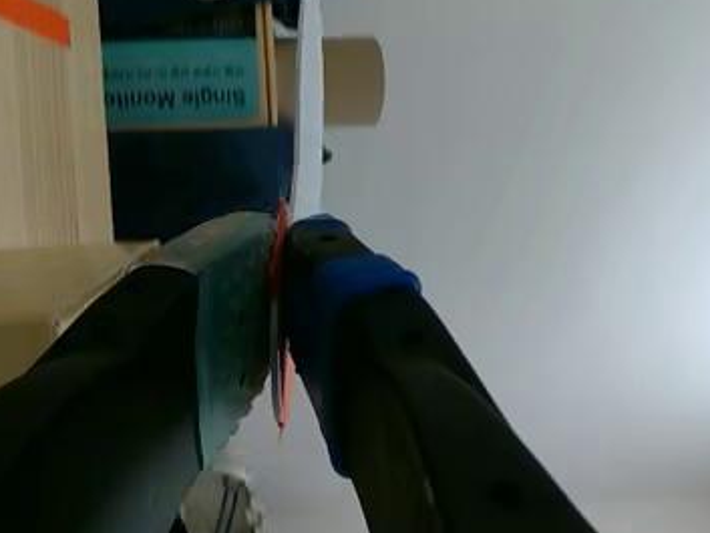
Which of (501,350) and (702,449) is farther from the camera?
(702,449)

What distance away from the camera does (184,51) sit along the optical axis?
2.040 ft

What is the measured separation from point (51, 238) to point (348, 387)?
16.04 inches

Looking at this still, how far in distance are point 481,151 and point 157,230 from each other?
30.09 inches

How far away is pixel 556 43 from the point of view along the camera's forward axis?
111.6cm

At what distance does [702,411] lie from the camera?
1.956 meters

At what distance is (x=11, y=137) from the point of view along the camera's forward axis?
0.412 m

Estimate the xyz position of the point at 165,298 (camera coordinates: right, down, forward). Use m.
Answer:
(-0.023, 0.004, 0.095)

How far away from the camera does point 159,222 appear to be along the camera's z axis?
62.9cm

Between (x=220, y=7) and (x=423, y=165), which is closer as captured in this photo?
(x=220, y=7)

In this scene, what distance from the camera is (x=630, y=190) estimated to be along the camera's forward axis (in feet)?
4.422

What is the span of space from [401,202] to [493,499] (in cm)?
132.1

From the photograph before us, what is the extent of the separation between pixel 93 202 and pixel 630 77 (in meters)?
0.894

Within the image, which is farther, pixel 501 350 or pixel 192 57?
pixel 501 350

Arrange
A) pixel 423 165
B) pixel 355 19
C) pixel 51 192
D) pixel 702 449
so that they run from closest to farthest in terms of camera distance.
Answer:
pixel 51 192, pixel 355 19, pixel 423 165, pixel 702 449

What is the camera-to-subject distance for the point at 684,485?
2295 millimetres

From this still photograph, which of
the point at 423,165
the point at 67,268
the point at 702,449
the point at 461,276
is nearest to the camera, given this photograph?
the point at 67,268

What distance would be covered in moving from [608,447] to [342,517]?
0.857 metres

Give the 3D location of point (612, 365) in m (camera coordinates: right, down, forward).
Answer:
(0.582, 0.222, 1.793)

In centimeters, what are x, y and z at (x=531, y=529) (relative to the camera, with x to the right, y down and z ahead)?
(1.4, 2.1, 6.4)

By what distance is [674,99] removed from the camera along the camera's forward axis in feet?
3.916

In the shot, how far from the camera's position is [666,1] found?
1.061 m

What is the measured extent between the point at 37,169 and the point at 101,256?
220 millimetres
